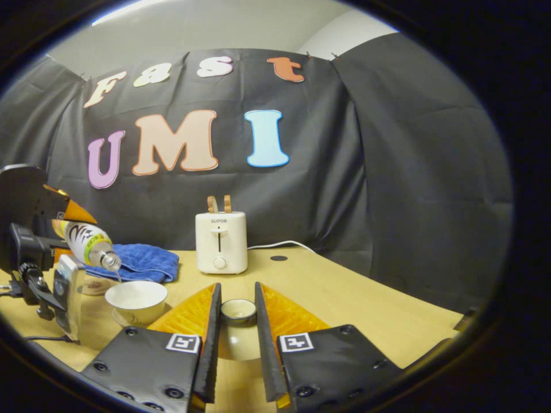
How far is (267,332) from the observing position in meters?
0.07

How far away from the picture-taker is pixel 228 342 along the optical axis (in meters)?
0.09

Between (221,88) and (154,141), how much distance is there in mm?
451

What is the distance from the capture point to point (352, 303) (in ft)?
0.87

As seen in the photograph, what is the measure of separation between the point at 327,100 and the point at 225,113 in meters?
0.53

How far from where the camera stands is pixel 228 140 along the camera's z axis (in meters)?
0.72

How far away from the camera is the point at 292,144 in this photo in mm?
766

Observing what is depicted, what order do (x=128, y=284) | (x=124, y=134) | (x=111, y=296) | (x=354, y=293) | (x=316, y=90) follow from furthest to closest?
1. (x=316, y=90)
2. (x=124, y=134)
3. (x=354, y=293)
4. (x=128, y=284)
5. (x=111, y=296)

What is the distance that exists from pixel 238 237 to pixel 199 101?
74.3 centimetres

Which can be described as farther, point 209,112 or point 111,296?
point 209,112

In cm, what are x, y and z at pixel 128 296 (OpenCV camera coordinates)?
(-18.9, 14.1, 15.9)

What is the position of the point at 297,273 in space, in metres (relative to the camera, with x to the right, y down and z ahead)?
(0.063, 0.193, 0.443)

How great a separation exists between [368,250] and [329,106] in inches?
31.58

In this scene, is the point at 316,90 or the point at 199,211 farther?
the point at 316,90

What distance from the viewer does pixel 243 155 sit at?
0.73 metres

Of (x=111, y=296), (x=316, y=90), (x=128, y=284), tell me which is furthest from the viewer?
(x=316, y=90)

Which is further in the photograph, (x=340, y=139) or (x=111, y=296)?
(x=340, y=139)

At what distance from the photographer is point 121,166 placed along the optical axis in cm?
60.6

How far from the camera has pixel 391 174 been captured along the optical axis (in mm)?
663

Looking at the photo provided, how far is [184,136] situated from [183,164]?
5.77 inches

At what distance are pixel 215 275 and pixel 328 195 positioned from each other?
574 mm

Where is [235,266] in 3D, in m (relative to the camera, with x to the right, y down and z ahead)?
(-0.096, 0.169, 0.425)

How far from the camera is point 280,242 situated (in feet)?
2.46
